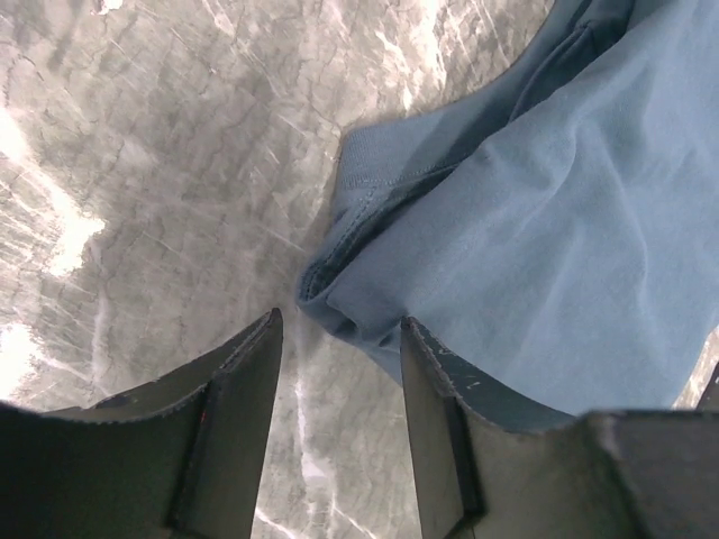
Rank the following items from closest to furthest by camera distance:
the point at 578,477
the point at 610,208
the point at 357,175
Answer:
the point at 578,477 < the point at 357,175 < the point at 610,208

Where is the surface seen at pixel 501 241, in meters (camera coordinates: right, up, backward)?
(0.056, 0.012, -0.171)

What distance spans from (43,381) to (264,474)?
0.088 meters

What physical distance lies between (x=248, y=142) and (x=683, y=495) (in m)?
0.155

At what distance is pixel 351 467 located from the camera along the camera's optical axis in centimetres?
19.6

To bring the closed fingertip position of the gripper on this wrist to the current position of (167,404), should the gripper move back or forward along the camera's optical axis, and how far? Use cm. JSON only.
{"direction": "back", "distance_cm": 7.6}

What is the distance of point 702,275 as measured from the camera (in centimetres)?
23.1

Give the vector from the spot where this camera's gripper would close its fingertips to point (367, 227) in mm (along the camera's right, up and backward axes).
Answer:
(10, 35, -20)

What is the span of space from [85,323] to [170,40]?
0.097 metres

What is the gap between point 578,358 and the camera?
0.203 metres

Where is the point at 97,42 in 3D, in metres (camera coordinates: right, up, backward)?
(-0.081, 0.071, -0.135)

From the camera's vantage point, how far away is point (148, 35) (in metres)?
0.140

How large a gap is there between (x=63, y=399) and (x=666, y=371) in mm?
262

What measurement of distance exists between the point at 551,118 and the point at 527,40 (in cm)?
7.5

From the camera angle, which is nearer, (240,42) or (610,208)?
(240,42)

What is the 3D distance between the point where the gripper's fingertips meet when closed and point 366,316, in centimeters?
1.1

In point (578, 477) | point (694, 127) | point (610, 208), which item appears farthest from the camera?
point (694, 127)

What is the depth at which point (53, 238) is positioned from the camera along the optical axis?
0.449 ft

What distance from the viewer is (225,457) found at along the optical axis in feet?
0.282

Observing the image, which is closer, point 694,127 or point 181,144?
point 181,144

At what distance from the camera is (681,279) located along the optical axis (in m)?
0.224

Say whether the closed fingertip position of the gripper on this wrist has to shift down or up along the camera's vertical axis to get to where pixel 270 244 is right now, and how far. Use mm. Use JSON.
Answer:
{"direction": "up", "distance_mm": 28}

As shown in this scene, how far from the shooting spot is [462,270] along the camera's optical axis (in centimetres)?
16.2

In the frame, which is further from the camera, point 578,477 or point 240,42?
point 240,42

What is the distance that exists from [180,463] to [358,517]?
163mm

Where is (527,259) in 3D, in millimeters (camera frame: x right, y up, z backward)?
(71, 5, -183)

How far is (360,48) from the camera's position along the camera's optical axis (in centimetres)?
17.1
